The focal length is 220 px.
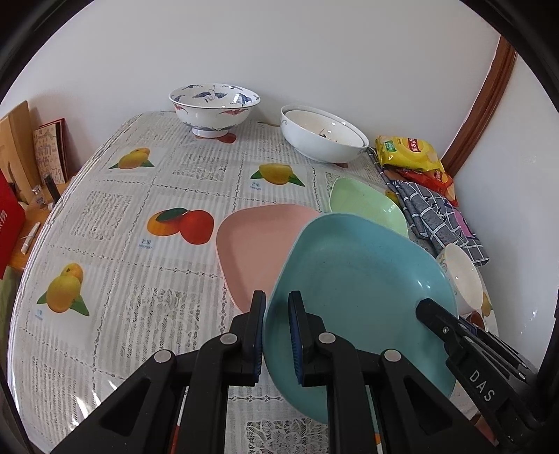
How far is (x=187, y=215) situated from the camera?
0.821 feet

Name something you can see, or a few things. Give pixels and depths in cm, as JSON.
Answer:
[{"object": "table", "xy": [115, 217], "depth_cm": 21.8}, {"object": "blue square plate", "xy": [363, 300], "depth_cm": 14.8}, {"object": "blue-patterned bowl", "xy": [215, 108], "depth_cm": 28.4}, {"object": "pink plate", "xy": [255, 244], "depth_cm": 24.2}]

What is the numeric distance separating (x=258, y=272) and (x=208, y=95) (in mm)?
419

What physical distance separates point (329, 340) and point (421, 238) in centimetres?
37.9

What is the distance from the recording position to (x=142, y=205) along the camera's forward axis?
0.24m

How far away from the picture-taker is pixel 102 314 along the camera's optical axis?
0.497 feet

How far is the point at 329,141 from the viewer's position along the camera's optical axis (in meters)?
0.33

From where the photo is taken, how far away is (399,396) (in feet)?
0.15

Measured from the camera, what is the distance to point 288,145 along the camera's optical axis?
424 millimetres

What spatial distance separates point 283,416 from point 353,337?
3.99 inches

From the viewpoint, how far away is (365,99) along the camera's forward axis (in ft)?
1.43

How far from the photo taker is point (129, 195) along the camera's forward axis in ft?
0.80

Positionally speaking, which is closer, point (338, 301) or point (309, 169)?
point (338, 301)

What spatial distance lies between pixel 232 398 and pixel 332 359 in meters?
0.14

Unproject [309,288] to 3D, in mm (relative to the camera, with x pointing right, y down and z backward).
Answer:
(22, 31, -142)

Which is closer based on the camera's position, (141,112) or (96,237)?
(96,237)

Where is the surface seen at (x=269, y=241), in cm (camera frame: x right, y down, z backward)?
(-0.7, -0.1, -24.8)

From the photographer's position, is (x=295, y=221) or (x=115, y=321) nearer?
(x=115, y=321)
